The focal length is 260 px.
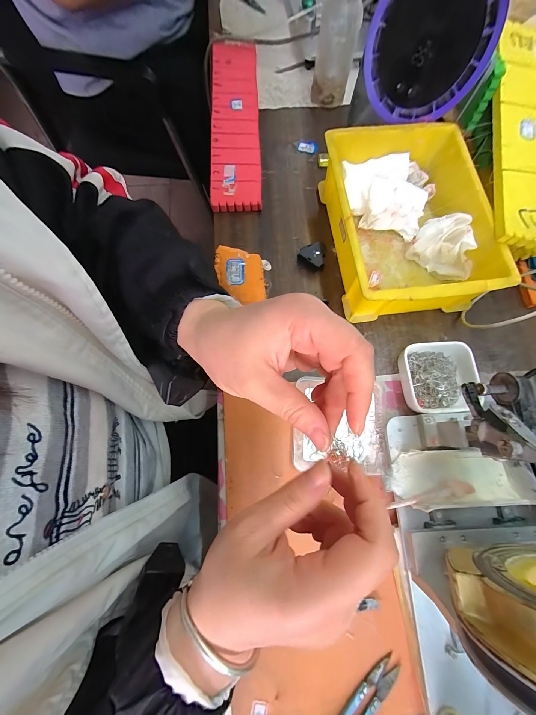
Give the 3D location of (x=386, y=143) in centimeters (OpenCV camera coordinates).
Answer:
(16.1, -28.5, 35.0)

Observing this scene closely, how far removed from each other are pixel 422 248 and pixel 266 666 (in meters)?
0.496

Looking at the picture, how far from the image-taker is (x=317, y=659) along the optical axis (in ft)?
0.768

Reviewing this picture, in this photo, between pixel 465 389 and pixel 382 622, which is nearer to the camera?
pixel 465 389

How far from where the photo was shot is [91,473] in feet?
0.650

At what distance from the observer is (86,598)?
171mm

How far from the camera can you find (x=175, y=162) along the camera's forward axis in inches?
28.45

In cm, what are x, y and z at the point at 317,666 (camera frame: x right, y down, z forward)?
(4.8, 29.8, 23.1)

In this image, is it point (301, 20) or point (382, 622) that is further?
point (301, 20)

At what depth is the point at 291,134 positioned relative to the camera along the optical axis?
44.7 centimetres

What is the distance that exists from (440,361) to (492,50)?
0.357 meters

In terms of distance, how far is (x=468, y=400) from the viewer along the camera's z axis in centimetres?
20.5

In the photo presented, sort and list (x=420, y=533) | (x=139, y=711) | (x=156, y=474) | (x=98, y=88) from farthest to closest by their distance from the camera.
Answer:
(x=98, y=88) > (x=156, y=474) > (x=420, y=533) > (x=139, y=711)

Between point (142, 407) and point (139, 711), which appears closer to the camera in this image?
point (139, 711)

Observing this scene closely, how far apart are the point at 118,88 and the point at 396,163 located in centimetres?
60.6

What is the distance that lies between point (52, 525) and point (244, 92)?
61.8 centimetres

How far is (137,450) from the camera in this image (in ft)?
0.902

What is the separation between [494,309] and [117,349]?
0.462 meters

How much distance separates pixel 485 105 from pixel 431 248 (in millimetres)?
218

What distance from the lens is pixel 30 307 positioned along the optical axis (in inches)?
6.76

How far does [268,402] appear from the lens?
5.97 inches

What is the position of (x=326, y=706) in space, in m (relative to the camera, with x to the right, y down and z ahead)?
(0.054, 0.323, 0.220)

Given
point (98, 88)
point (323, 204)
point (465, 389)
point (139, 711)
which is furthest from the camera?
point (98, 88)
